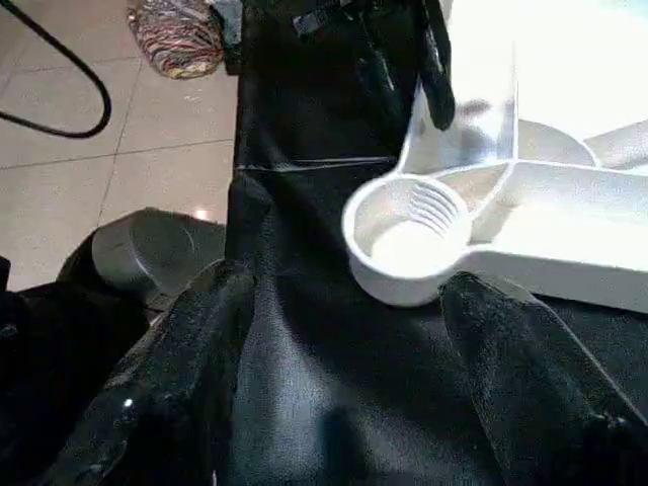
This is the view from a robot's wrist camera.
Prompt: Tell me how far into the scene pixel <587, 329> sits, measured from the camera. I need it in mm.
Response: 175mm

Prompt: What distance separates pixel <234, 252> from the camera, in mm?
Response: 215mm

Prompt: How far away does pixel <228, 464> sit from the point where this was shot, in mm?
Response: 161mm

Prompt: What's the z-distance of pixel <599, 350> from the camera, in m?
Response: 0.169m

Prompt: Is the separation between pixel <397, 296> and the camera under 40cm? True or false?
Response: true

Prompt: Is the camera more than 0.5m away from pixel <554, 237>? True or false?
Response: false

